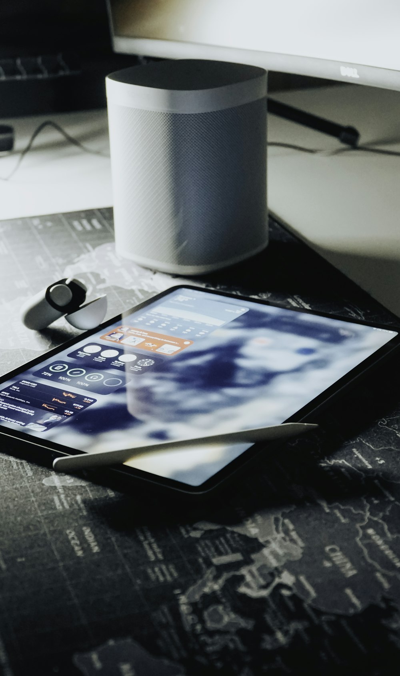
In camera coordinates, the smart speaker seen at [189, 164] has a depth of 848 millimeters.
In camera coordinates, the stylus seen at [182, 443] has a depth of 651 millimeters.
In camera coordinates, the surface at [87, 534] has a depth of 622 millimeters.
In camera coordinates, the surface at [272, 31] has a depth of 906 millimeters.
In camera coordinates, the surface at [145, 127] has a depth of 851 millimeters.
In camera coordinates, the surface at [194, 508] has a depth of 630 millimeters.
